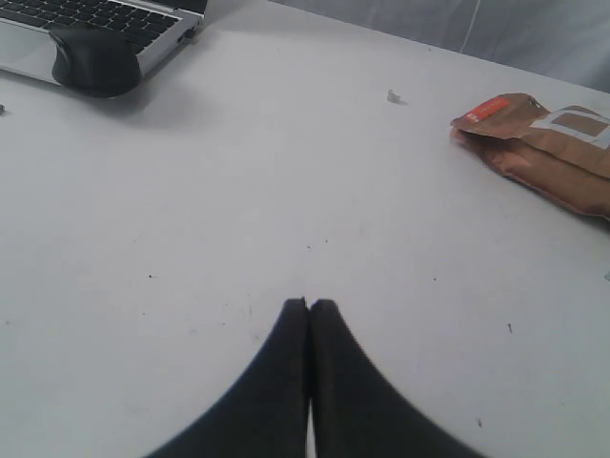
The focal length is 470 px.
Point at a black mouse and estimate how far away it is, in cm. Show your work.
Pixel: (96, 61)
Endpoints: (94, 29), (97, 97)
Apparent size = √((97 − 94)² + (97 − 29)²) = 68 px
Physical size ≈ 6.0 cm
Distance from the camera = focal length × physical size ÷ apparent size = 470 × 6.0 ÷ 68 = 41.5 cm
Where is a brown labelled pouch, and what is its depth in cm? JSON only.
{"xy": [556, 152], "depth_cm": 41.7}
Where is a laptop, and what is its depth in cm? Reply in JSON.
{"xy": [155, 28], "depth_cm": 51.4}
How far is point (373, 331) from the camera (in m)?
0.294
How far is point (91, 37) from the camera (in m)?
0.397
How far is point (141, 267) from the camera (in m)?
0.295
